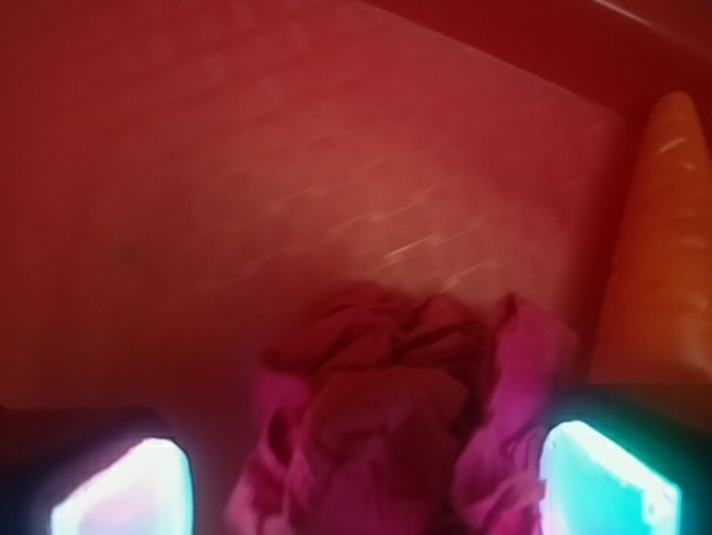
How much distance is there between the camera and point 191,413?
0.087m

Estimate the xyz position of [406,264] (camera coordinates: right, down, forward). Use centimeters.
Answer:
(0.9, -0.1, 9.0)

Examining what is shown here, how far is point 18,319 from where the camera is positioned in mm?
86

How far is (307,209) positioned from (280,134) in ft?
0.049

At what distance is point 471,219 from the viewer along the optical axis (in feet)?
0.297

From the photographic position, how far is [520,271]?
3.56 inches

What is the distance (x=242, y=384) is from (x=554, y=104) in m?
0.080

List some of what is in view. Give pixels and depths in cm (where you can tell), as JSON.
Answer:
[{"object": "orange toy carrot", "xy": [666, 251], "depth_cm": 7.9}, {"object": "red paper", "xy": [390, 439]}, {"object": "orange-red tray", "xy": [273, 163], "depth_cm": 8.9}]

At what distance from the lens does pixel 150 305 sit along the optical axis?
3.43 inches

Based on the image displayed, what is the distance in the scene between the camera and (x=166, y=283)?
8.7 centimetres

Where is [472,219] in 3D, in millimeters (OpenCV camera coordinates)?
(22, -9, 91)

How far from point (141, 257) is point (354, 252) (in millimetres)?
39

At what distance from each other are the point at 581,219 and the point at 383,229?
3.9 cm

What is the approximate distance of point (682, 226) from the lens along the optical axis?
7.9 centimetres

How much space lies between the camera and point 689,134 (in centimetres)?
8.3
